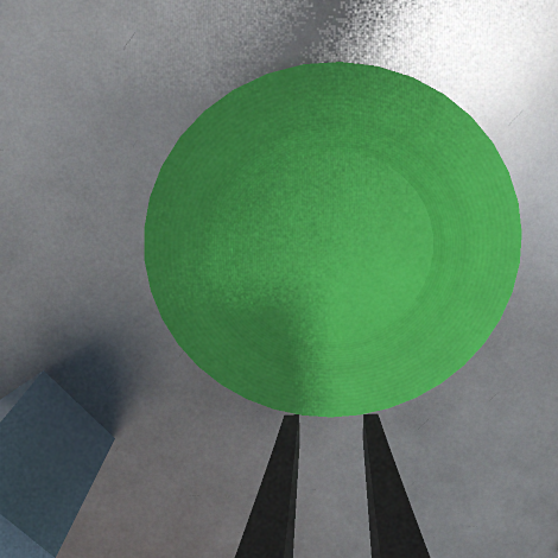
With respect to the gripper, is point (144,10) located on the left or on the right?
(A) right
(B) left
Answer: (B)
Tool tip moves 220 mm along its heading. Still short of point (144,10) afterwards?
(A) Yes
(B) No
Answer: (B)
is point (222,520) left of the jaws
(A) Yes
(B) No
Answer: (A)
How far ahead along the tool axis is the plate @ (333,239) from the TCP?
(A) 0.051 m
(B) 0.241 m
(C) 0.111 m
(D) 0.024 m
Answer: (C)
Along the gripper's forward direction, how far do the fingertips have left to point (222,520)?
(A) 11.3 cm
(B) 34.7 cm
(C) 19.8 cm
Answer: (A)
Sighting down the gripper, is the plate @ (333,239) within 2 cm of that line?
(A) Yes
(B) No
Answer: (A)
